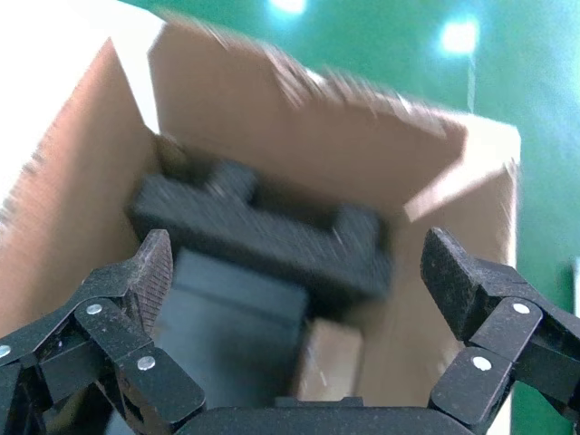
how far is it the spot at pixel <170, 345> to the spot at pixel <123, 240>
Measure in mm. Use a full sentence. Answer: Going straight from the spot at pixel <170, 345> to the spot at pixel <123, 240> covers 131 mm.
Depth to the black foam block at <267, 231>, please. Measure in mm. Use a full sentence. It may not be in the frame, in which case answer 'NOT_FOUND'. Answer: The camera's distance to the black foam block at <267, 231> comes out to 396 mm.
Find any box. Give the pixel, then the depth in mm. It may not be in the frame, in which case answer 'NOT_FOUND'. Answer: <331, 358>, 438 mm
